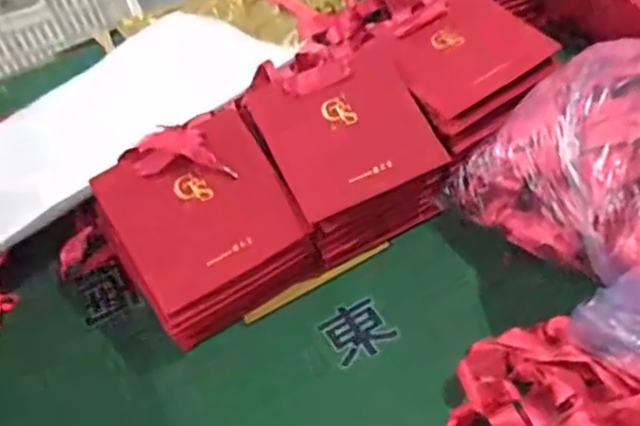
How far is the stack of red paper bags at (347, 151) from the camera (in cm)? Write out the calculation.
Opposite edges: (265, 65), (360, 252)
Real size: about 19.8 cm
Size in pixels = sqrt((360 - 265)^2 + (252 - 65)^2) = 210 px
Focal length: about 650 px
Distance = focal length * real size / size in pixels = 650 * 19.8 / 210 = 61.3 cm
